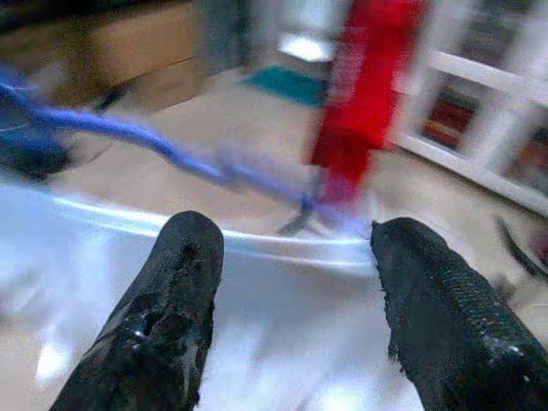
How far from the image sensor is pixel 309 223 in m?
1.07

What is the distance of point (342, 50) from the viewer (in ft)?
2.81

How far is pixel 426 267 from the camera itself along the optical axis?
74 mm

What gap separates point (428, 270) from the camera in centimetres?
7.3

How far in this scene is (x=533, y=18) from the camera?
3.082 ft
